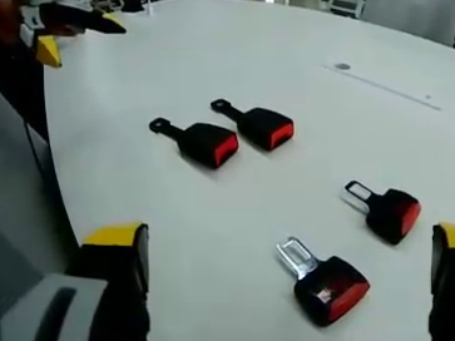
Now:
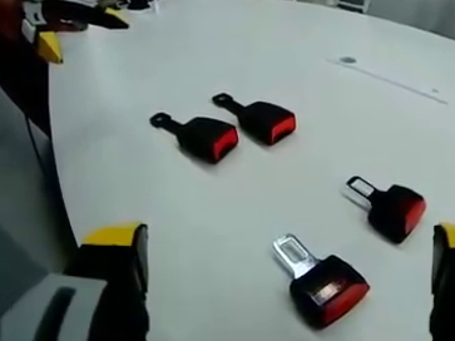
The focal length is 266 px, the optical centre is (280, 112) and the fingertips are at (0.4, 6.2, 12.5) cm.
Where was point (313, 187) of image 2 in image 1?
[313, 191]
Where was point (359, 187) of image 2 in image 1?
[356, 191]
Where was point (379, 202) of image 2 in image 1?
[376, 205]
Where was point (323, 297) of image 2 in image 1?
[327, 296]
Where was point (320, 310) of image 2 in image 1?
[325, 308]
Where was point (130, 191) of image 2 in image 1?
[130, 194]
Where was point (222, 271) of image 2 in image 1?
[227, 273]
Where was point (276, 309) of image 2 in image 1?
[280, 308]
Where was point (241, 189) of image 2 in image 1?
[242, 194]
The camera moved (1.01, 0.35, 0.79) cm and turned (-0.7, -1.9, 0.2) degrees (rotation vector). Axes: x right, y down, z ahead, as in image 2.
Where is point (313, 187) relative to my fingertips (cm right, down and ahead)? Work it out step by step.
Match in image 1: (313, 191)
Lens distortion: small
Without the rotation = (313, 191) rotated by (0.7, 1.9, -0.2) degrees = (322, 188)
Disparity in x = 322 - 313 = 9 px, too small to triangulate
Depth ≈ 27.8 cm
Right of the camera ≈ 3.6 cm
Down from the camera ≈ 8.1 cm
Offset = (right, down, depth) - fingertips = (3.6, 8.1, 27.8) - (0.4, 6.2, 12.5) = (3.2, 1.9, 15.3) cm
Is that point where the fingertips would close? no
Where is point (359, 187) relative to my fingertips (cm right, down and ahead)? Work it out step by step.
Match in image 1: (356, 191)
Lens distortion: small
Without the rotation = (356, 191) rotated by (0.7, 1.9, -0.2) degrees = (366, 188)
Disparity in x = 366 - 359 = 7 px, too small to triangulate
Depth ≈ 26.9 cm
Right of the camera ≈ 8.4 cm
Down from the camera ≈ 8.0 cm
Offset = (right, down, depth) - fingertips = (8.4, 8.0, 26.9) - (0.4, 6.2, 12.5) = (8.0, 1.8, 14.4) cm
Is that point where the fingertips would close? no
